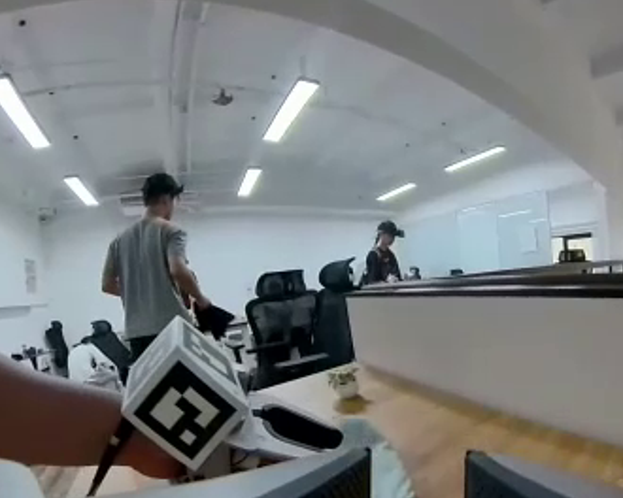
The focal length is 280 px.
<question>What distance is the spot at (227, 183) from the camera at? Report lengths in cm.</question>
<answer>roughly 598.1cm</answer>
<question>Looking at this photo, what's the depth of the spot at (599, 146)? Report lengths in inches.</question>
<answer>roughly 93.3in</answer>
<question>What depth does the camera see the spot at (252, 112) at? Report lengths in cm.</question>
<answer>roughly 431.7cm</answer>
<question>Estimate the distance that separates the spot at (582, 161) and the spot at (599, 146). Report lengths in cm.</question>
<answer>roughly 56.7cm</answer>
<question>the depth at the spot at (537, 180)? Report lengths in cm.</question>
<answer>roughly 410.7cm</answer>
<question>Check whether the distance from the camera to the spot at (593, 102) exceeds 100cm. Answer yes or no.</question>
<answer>yes</answer>
